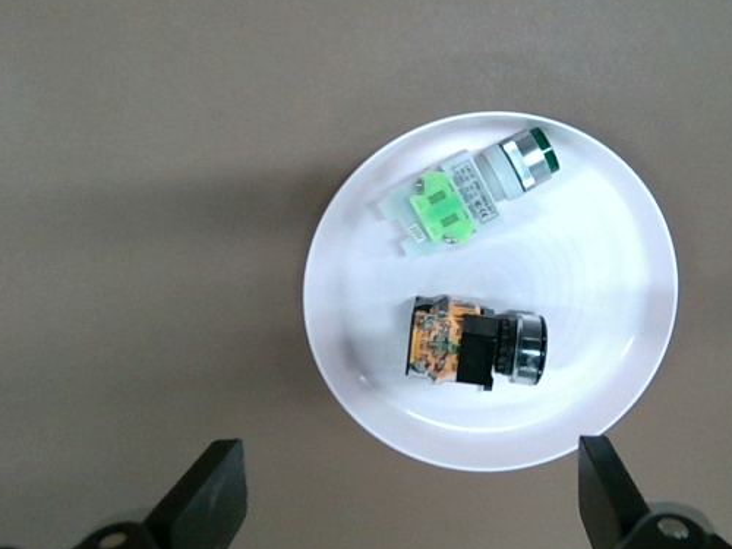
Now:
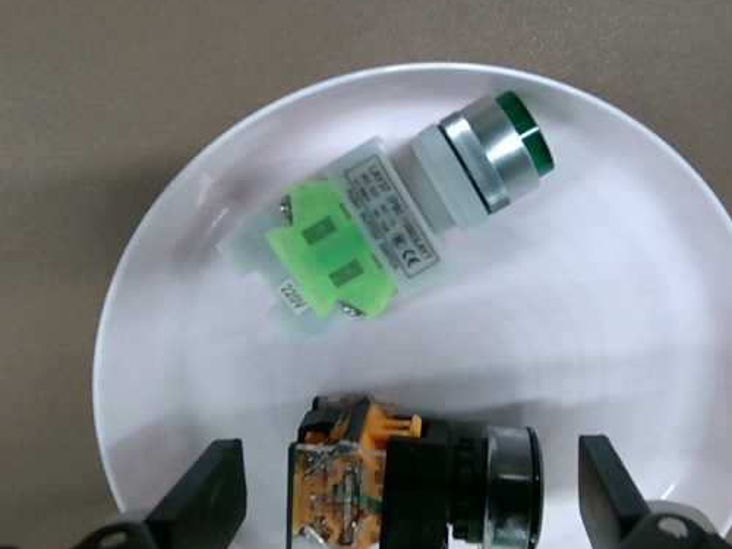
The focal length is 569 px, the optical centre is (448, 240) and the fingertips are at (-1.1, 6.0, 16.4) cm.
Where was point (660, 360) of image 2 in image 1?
[615, 283]
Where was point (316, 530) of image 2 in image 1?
[422, 362]
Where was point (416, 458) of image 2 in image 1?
[479, 324]
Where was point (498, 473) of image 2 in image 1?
[523, 337]
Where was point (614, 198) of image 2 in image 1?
[592, 187]
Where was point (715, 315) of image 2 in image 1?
[646, 259]
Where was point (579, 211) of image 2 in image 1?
[572, 194]
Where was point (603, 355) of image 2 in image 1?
[584, 279]
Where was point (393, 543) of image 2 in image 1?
[464, 370]
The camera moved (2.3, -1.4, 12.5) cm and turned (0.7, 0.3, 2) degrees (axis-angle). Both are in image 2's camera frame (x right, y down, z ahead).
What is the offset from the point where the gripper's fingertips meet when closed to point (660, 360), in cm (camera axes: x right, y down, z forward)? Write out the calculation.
Same point in image 1: (615, 283)
Lens distortion: small
Corrected for the turn = (615, 283) rotated by (-0.7, -0.3, -2) degrees = (613, 284)
Disparity in y = 284 - 360 = -76 px
Pixels from centre = 284 - 240 = 44 px
Depth = (focal length × move down - pixels from centre × move ahead) / disparity = (569 × (-1.4) - 44 × 12.5) / (-76) = (-796.6 - 550) / (-76) = -1346.6 / (-76) = 17.7 cm
Right of the camera = (x - centre x) × depth / focal length = (660 - 448) × 17.7 / 569 = 6.6 cm
Down from the camera = (y - centre y) × depth / focal length = (360 - 240) × 17.7 / 569 = 3.7 cm
From the fingertips = (right, down, depth) - fingertips = (6.6, 3.7, 17.7) - (-1.1, 6.0, 16.4) = (7.7, -2.3, 1.3) cm
Between the fingers? no
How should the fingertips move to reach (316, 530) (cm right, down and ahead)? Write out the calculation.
Same point in image 1: (422, 362)
Lens distortion: small
Corrected for the turn = (422, 362) rotated by (-0.7, -0.3, -2) degrees = (423, 370)
Disparity in y = 370 - 530 = -160 px
Pixels from centre = 370 - 240 = 130 px
Depth = (focal length × move down - pixels from centre × move ahead) / disparity = (569 × (-1.4) - 130 × 12.5) / (-160) = (-796.6 - 1625) / (-160) = -2421.6 / (-160) = 15.1 cm
Right of the camera = (x - centre x) × depth / focal length = (316 - 448) × 15.1 / 569 = -3.5 cm
Down from the camera = (y - centre y) × depth / focal length = (530 - 240) × 15.1 / 569 = 7.7 cm
From the fingertips = (right, down, depth) - fingertips = (-3.5, 7.7, 15.1) - (-1.1, 6.0, 16.4) = (-2.4, 1.7, -1.3) cm
Between the fingers? maybe
